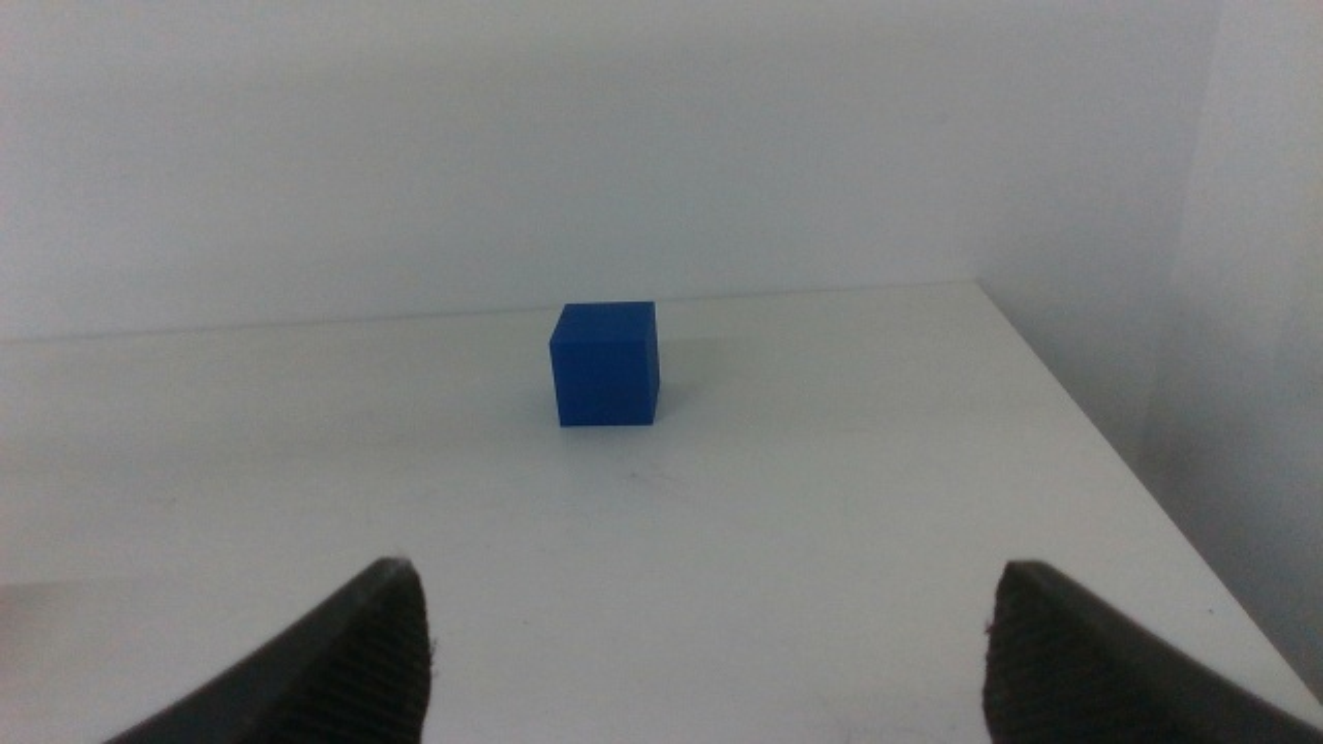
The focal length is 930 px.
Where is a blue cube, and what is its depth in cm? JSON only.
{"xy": [604, 337], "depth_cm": 47.3}
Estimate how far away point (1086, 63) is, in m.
0.586
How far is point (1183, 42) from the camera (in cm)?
58.0
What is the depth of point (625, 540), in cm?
40.4
